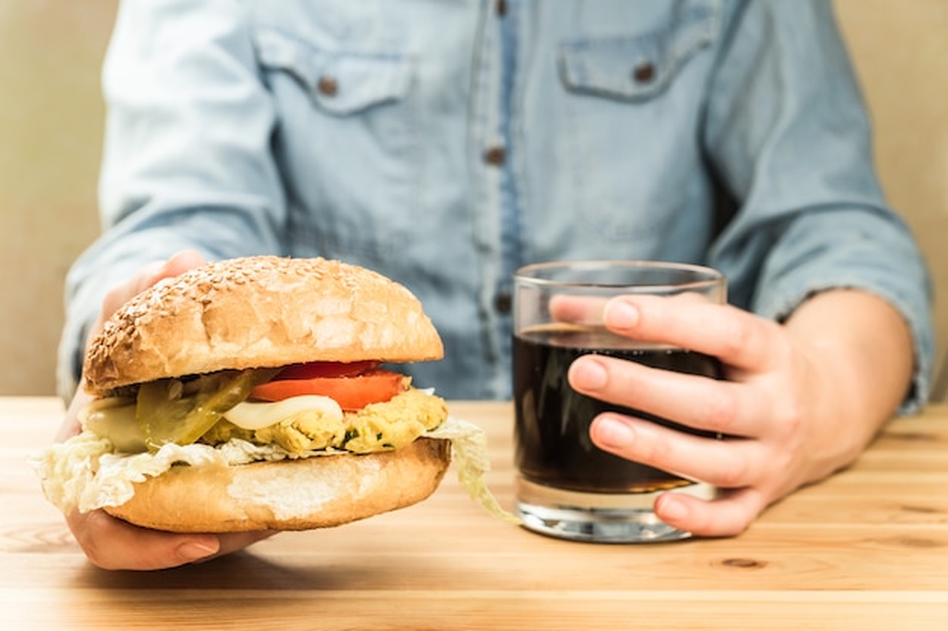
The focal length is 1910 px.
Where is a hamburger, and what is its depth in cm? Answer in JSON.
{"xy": [261, 403], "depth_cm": 61.3}
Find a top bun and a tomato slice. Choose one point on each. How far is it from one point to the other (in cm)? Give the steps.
Top bun: at (259, 323), depth ≈ 60.0 cm
Tomato slice: at (336, 388), depth ≈ 61.9 cm
Offset across the image ≈ 3.1 cm
Depth offset = 61.9 - 60.0 = 1.9 cm
Total distance = √(offset across the image² + depth offset²) = √(3.1² + 1.9²) = 3.6 cm
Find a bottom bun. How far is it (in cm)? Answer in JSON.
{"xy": [288, 491], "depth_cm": 59.9}
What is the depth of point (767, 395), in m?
0.71
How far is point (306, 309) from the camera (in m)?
0.61
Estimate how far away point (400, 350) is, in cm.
62.2
